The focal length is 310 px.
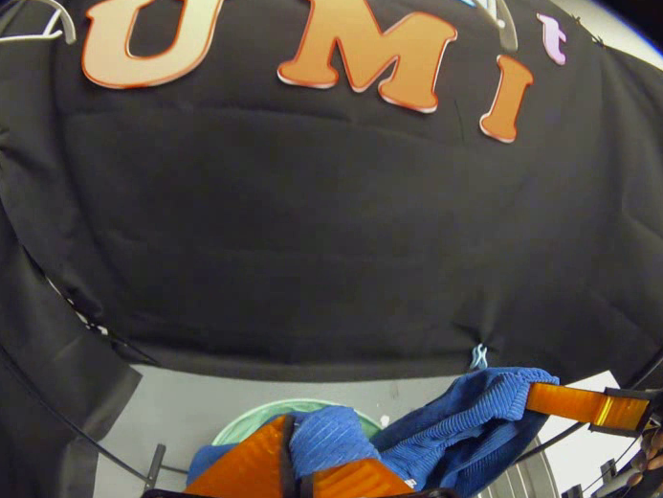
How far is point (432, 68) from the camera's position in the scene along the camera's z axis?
0.572 meters

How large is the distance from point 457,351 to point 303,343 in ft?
2.096

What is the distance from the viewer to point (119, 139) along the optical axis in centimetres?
49.7

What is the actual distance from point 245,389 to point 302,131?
2.985ft

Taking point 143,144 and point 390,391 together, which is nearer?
point 143,144

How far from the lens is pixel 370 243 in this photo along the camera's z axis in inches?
30.63

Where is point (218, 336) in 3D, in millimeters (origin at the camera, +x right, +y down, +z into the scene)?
(-343, 300, 850)

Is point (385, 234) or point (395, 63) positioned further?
point (385, 234)

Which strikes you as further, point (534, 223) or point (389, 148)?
point (534, 223)

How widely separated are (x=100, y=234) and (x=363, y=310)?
76.8 centimetres

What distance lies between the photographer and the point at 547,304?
42.68 inches

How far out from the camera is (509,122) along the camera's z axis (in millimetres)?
678

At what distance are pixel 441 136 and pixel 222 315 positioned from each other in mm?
797

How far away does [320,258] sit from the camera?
2.526 ft

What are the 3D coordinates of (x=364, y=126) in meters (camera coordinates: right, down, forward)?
(0.079, -0.305, 0.623)

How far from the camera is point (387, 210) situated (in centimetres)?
74.0

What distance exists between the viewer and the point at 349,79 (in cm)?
55.7
